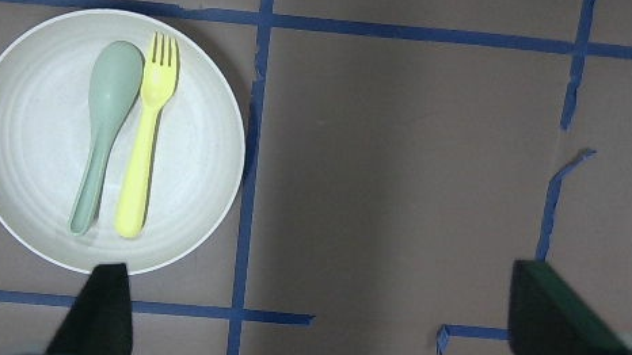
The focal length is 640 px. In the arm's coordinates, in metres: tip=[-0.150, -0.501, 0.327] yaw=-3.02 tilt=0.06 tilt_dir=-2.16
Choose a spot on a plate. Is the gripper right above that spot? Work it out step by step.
Plate: at (30, 141)
Where the gripper would land: (280, 106)
Gap right in the picture ≈ -0.192 m
Gap up in the picture ≈ -0.023 m
Picture right, in the arm's axes = (cos(yaw), sin(yaw)) = (cos(-3.02), sin(-3.02)) = (-0.993, -0.121)
Picture up, in the arm's axes = (-sin(yaw), cos(yaw)) = (0.121, -0.993)
Move = gap right × picture right + gap up × picture up = -0.192 × (-0.993, -0.121) + (-0.023) × (0.121, -0.993) = (0.188, 0.046) m
Goal = tip + move = (-0.150, -0.501) + (0.188, 0.046) = (0.038, -0.455) m
Distance to move = √(0.188² + 0.046²) = 0.194 m
Lined up (within 0.02 m)? 0.194 ≥ 0.02, so no
